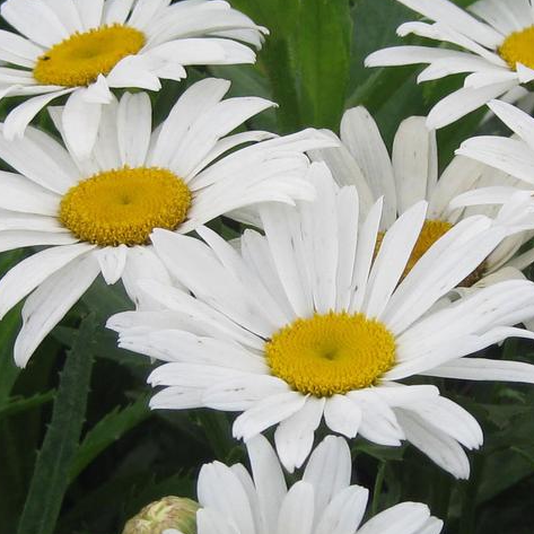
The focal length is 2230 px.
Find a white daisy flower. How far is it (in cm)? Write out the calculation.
Pixel: (333, 325)
Endpoints: (113, 318), (533, 335)
Apparent size = sqrt((533 - 113)^2 + (335 - 318)^2) = 420 px
True size ≈ 7.7 cm
Distance from the camera = focal length * true size / apparent size = 2230 * 7.7 / 420 = 40.9 cm
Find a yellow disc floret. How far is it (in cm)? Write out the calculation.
Pixel: (124, 206)
Endpoints: (58, 217), (191, 194)
Apparent size = sqrt((191 - 58)^2 + (217 - 194)^2) = 135 px
True size ≈ 2.6 cm
Distance from the camera = focal length * true size / apparent size = 2230 * 2.6 / 135 = 42.9 cm
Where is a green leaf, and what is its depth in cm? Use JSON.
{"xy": [58, 444], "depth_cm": 43.9}
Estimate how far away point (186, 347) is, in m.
0.391
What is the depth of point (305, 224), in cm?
42.3
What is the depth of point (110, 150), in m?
0.452
